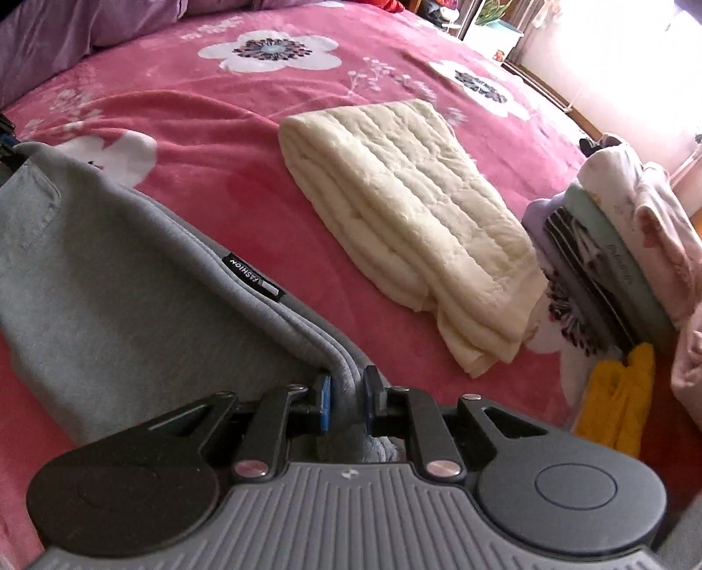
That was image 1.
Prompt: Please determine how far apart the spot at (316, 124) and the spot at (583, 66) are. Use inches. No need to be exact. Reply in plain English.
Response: The spot at (583, 66) lies at a distance from the spot at (316, 124) of about 118 in.

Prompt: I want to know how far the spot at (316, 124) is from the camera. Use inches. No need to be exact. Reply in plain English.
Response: The spot at (316, 124) is at a depth of 9 in.

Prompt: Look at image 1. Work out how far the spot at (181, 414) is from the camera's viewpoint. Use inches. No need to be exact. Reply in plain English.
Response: Seen from the camera, the spot at (181, 414) lies at a depth of 3 in.

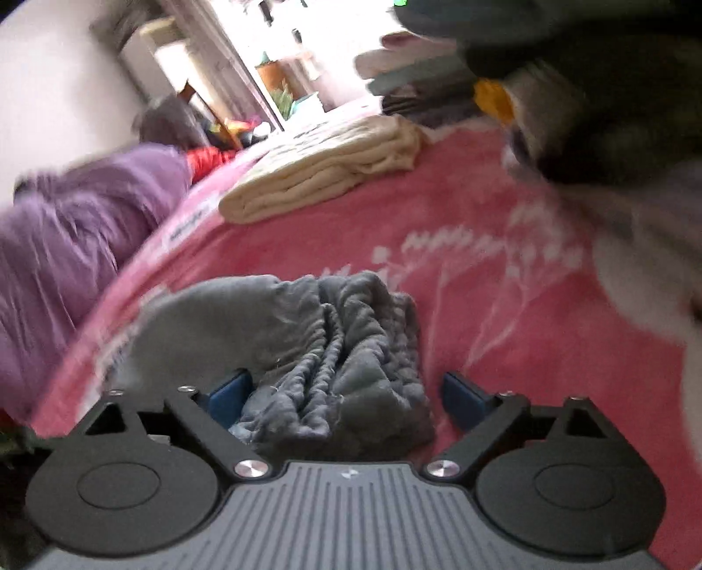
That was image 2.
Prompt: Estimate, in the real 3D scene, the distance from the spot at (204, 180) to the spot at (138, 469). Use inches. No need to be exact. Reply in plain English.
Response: The estimated distance from the spot at (138, 469) to the spot at (204, 180) is 46 in.

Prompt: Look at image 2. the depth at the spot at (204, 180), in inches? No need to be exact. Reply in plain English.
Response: In camera coordinates, the spot at (204, 180) has a depth of 40 in.

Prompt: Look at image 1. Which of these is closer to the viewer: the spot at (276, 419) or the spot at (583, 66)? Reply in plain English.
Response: Looking at the spot at (276, 419) and the spot at (583, 66), the camera sits closer to the spot at (276, 419).

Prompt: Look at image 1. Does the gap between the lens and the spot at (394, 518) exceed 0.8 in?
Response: yes

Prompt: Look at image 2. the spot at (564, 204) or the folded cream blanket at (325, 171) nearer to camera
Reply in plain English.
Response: Of the folded cream blanket at (325, 171) and the spot at (564, 204), the one nearer the lens is the spot at (564, 204).

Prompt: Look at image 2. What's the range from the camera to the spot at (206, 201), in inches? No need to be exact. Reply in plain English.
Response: The estimated depth of the spot at (206, 201) from the camera is 28 in.

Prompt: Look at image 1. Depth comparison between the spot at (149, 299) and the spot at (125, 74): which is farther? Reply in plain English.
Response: For the spot at (149, 299) versus the spot at (125, 74), the deeper object is the spot at (125, 74).

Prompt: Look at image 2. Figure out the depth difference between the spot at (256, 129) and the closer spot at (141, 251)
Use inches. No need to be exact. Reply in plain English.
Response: The difference in camera distance, the spot at (256, 129) minus the spot at (141, 251), is 28 in.

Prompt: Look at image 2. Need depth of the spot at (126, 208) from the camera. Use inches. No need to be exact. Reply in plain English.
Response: The estimated depth of the spot at (126, 208) from the camera is 28 in.

